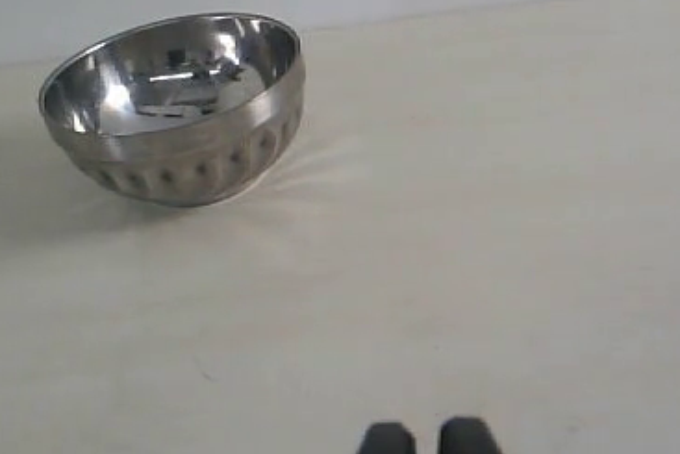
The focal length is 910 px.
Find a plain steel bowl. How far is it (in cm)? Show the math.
Location: (169, 141)
Edge pixels: (52, 135), (300, 91)
Size in pixels = √((300 - 52)² + (135 - 91)²) = 252 px
Physical size ≈ 11.9 cm
Depth = focal length × physical size / size in pixels = 910 × 11.9 / 252 = 43.0 cm
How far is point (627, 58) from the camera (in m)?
0.576
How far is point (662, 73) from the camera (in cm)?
55.5
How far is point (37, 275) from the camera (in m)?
0.461
